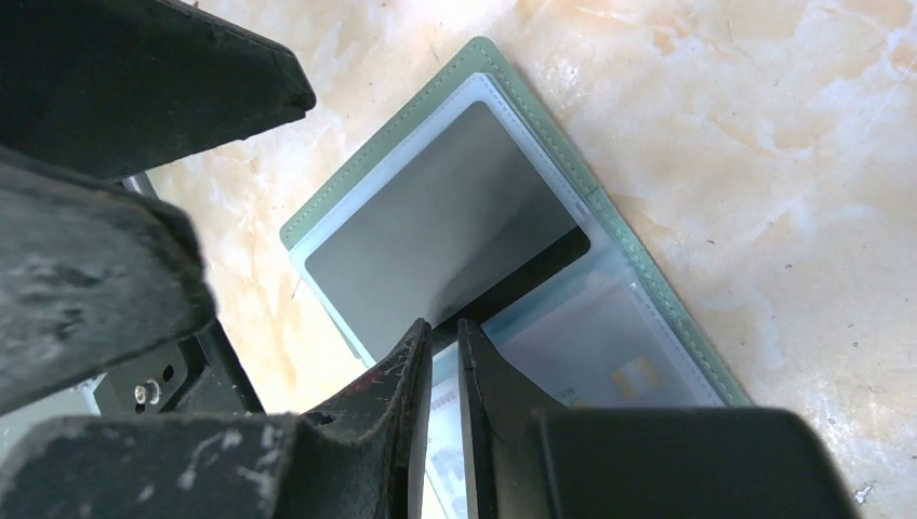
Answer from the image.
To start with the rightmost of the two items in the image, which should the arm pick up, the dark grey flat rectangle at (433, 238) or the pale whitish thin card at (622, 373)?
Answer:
the pale whitish thin card
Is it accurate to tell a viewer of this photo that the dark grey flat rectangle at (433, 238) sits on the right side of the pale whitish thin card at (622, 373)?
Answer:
no
